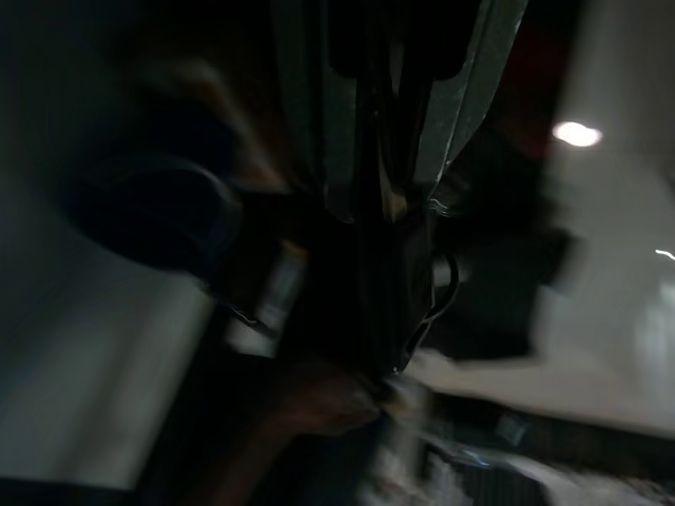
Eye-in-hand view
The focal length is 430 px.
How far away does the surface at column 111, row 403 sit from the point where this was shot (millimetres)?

858 mm

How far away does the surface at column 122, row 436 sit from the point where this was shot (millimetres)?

877 mm

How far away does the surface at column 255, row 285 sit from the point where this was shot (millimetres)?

901 mm

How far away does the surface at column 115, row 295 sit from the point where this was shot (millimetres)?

845 mm

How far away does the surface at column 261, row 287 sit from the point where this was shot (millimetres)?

922 mm

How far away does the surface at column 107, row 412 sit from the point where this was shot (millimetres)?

854 mm

